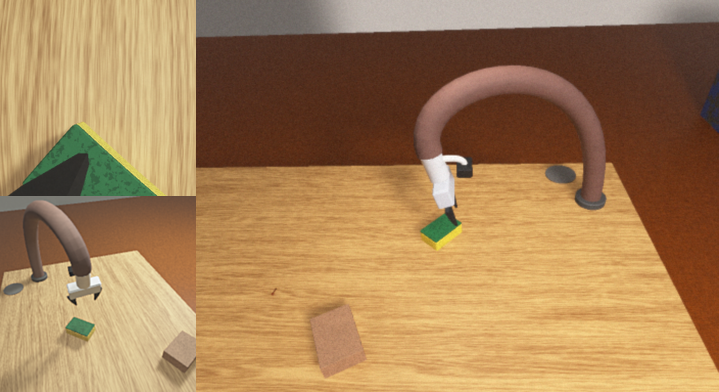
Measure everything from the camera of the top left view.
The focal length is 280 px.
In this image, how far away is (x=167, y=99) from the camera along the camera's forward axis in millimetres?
227

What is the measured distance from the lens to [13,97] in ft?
0.788

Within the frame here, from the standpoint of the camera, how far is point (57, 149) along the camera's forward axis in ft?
0.648

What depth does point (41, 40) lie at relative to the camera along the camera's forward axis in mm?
239

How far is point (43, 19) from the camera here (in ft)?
0.787

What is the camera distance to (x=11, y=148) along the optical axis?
0.239 m

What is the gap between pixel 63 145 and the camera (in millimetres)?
197

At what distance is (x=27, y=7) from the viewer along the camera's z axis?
0.793 feet

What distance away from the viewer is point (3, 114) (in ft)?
0.790
